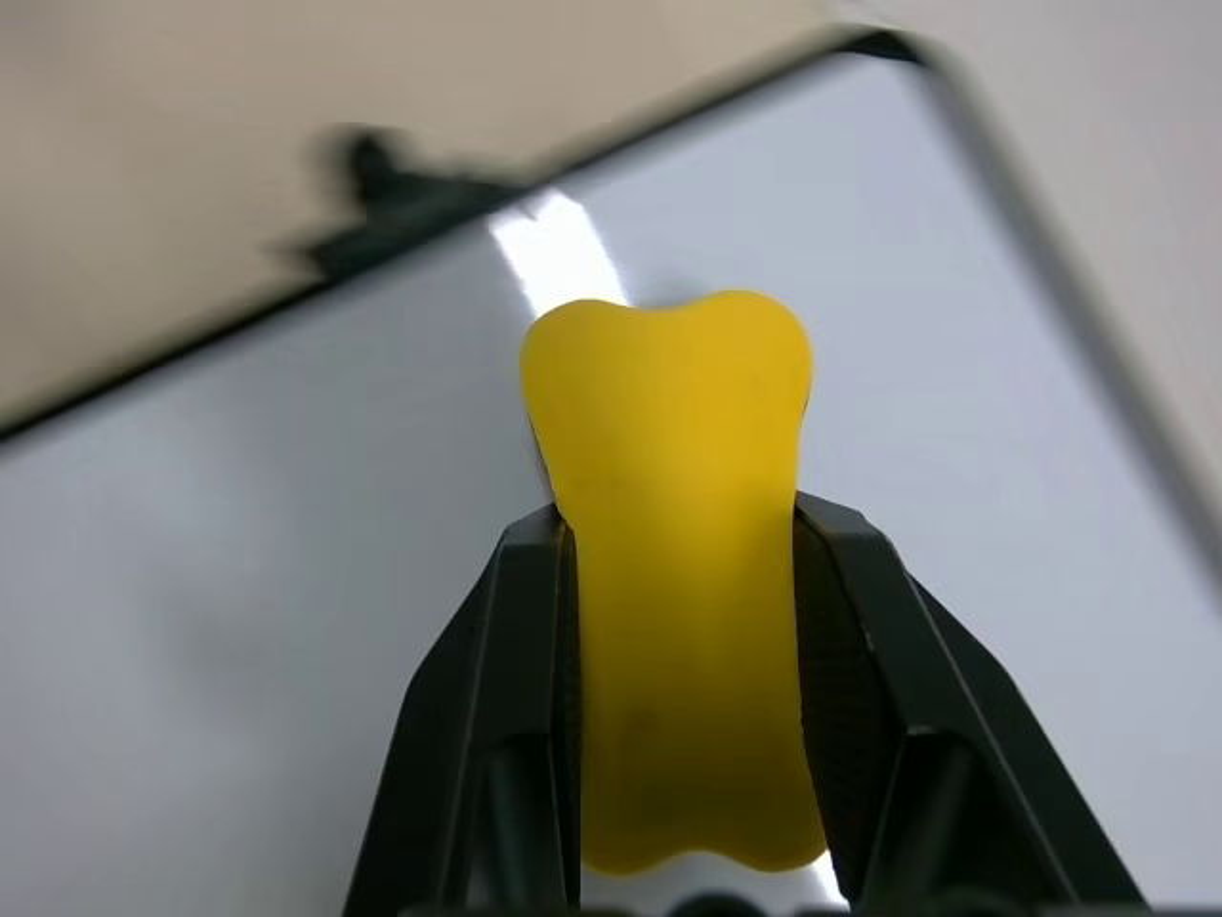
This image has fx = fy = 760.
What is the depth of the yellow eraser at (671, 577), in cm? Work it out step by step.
Real span ≈ 6.4 cm
Endpoints: (664, 310), (679, 854)
Span in the image = √((679 - 664)² + (854 - 310)²) = 544 px
Distance from the camera = focal length × real span / span in the image = 760 × 6.4 / 544 = 8.9 cm
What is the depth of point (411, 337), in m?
0.111
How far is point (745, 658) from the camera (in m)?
0.088
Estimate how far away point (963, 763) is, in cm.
6.3
